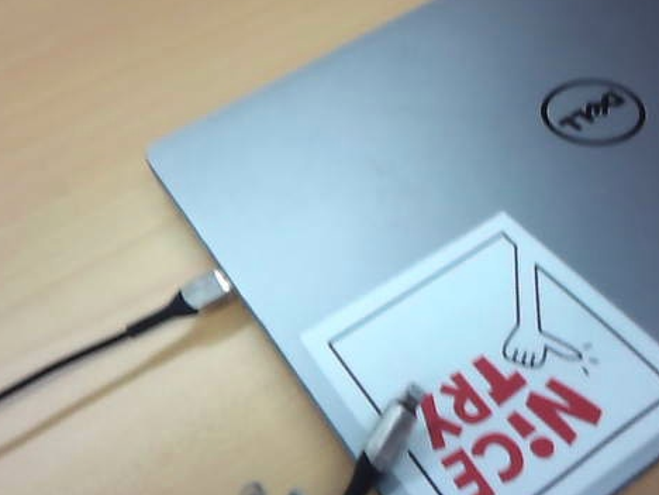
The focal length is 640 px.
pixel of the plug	x=204, y=292
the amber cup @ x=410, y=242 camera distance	Not in frame.
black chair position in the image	Not in view.
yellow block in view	N.
